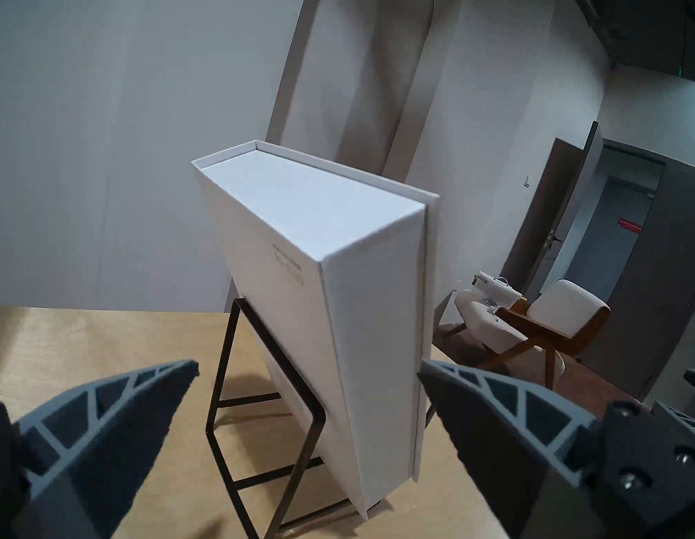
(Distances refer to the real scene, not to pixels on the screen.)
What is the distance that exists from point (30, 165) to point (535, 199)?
3477 mm

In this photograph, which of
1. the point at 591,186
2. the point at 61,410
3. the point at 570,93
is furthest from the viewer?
the point at 591,186

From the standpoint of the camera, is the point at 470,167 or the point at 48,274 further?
the point at 470,167

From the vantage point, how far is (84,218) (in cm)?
110.1

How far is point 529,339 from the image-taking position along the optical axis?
1957 millimetres

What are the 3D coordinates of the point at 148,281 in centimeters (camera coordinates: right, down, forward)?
(-75.0, 4.4, 118.7)

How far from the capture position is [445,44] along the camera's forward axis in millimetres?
1565

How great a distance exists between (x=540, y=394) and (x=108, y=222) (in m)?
1.29

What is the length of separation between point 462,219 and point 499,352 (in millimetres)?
857

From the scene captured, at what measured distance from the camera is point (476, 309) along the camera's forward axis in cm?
217.7

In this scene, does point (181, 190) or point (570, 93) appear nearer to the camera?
point (181, 190)

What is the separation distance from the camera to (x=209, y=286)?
134.6cm

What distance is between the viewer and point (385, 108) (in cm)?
171.0

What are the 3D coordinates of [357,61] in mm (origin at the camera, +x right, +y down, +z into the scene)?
(59, -971, 1506)

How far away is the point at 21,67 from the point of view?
0.78 m

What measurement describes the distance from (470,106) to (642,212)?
4308mm

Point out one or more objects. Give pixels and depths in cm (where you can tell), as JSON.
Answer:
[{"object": "white yearbook", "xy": [337, 308], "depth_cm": 10.5}, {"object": "black wire rack", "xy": [261, 456]}]

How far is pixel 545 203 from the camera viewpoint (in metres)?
3.12
